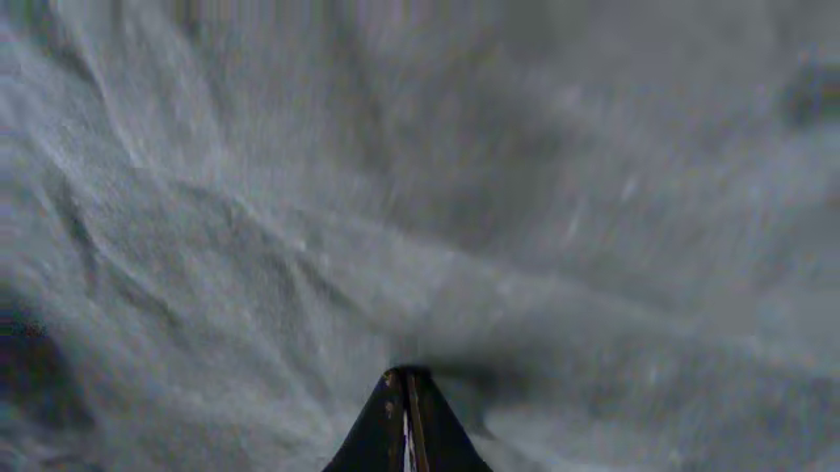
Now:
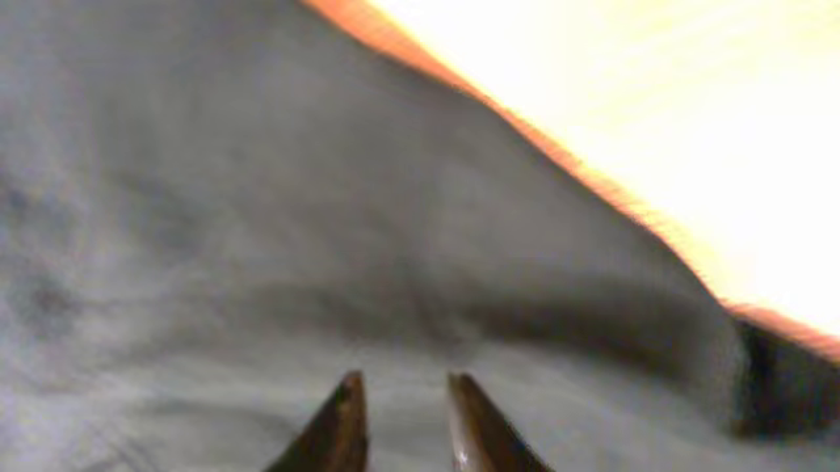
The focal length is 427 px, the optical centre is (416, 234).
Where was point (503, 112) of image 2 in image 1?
out of view
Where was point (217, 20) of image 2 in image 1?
out of view
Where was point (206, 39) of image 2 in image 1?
out of view
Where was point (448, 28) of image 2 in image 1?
out of view
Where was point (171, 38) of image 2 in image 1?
out of view
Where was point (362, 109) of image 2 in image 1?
out of view
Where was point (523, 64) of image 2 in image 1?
out of view
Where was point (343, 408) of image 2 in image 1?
on the gripper
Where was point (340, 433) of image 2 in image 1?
on the gripper
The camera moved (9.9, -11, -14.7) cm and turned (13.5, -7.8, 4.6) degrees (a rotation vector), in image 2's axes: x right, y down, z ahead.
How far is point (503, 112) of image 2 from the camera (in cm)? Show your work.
Match in image 1: out of view, so can't triangulate
Depth by eye ≈ 13.9 cm
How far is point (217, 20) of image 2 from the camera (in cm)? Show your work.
Match in image 1: out of view, so can't triangulate
Depth by eye ≈ 18.1 cm
